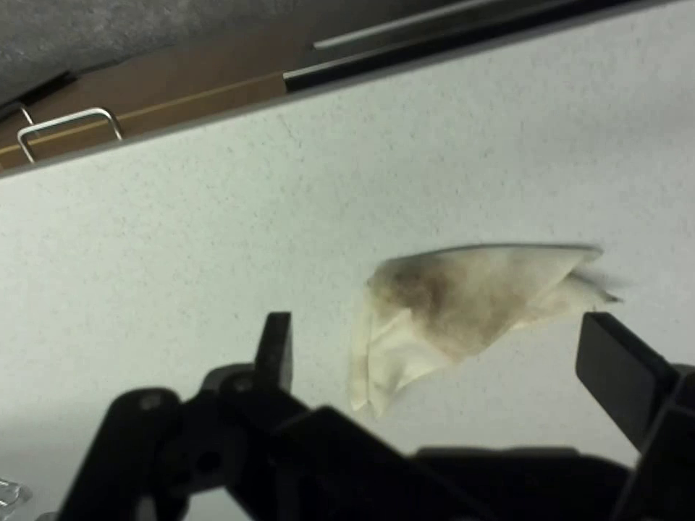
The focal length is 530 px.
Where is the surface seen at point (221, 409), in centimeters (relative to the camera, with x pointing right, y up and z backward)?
(-2.6, -3.1, -11.0)

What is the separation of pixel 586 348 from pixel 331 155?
0.28 m

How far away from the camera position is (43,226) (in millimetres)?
447

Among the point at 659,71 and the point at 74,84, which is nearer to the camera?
the point at 659,71

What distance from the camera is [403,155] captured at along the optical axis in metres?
0.40

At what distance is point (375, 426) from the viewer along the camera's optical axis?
1.885 ft

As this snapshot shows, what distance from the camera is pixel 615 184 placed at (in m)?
0.41

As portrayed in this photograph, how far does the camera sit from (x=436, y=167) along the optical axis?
405 millimetres

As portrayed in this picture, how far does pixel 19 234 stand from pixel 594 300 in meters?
0.48

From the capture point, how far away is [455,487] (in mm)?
78

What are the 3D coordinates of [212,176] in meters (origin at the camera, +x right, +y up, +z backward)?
(-0.106, 0.066, -0.415)

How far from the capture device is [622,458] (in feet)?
1.92

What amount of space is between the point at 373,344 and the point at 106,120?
346mm

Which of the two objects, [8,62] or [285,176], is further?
[8,62]

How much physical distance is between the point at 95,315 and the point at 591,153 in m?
0.45

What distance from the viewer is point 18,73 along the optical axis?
1238 mm

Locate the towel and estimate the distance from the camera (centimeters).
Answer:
(465, 297), 42.8 centimeters

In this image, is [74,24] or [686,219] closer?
[686,219]
